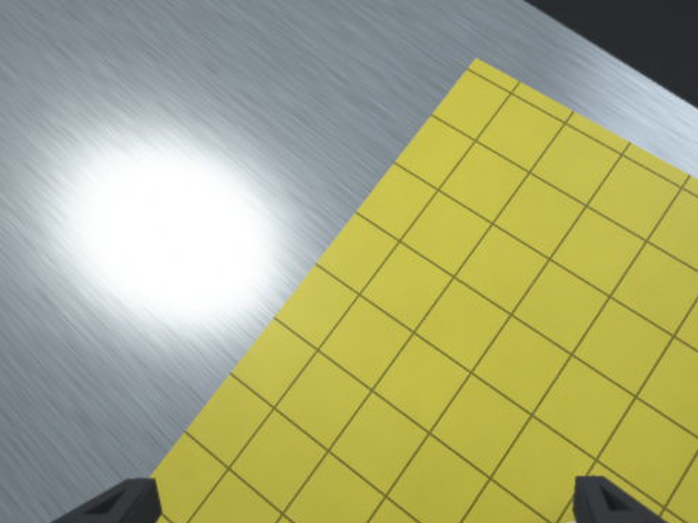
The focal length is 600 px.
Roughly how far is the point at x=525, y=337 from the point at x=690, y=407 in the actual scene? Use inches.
2.6 inches
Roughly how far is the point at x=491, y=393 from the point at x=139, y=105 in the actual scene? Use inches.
8.5 inches
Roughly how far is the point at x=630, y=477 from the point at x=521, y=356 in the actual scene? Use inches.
2.3 inches
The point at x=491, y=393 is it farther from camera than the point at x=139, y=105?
No
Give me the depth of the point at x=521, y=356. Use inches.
9.0 inches
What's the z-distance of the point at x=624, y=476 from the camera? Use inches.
8.1 inches
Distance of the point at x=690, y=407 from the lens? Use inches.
8.1 inches
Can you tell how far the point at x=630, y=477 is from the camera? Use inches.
8.1 inches
